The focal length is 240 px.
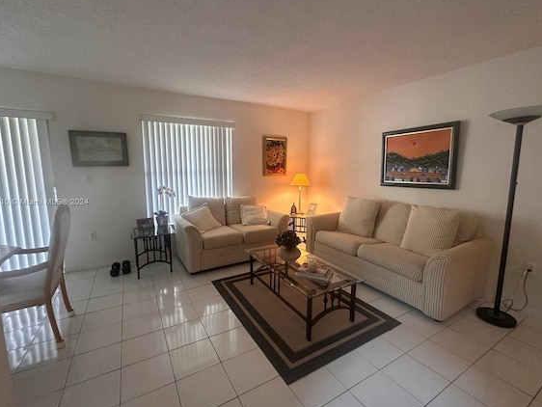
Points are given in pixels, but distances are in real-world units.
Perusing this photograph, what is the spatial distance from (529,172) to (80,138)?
15.7 feet

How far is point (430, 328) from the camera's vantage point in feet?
6.72

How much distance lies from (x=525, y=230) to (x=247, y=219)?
10.1ft

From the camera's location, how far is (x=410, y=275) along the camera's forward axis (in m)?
2.23

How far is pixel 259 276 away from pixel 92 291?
1822 mm

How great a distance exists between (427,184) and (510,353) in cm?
174

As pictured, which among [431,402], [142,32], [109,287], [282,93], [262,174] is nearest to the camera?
[431,402]

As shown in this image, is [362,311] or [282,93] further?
[282,93]

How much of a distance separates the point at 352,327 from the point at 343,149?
279 cm

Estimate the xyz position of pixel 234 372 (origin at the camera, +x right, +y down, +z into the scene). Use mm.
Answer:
(-239, 1119, 1622)

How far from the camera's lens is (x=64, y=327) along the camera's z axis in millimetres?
2082

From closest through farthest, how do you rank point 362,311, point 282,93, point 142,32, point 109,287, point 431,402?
point 431,402 → point 142,32 → point 362,311 → point 109,287 → point 282,93

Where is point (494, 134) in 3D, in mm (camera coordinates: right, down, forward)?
(2191, -678, 2366)

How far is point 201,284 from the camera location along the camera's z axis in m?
2.82

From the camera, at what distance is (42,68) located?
2.67 m

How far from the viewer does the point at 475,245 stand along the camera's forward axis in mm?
2224

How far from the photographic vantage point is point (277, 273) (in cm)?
223

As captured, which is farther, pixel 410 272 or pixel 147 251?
pixel 147 251

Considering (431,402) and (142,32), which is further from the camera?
(142,32)

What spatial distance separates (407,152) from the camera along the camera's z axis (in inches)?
121

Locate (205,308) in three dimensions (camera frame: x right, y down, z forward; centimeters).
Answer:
(-63, 100, 236)

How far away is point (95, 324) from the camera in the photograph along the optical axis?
2122 millimetres

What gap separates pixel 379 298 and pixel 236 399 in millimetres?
1726
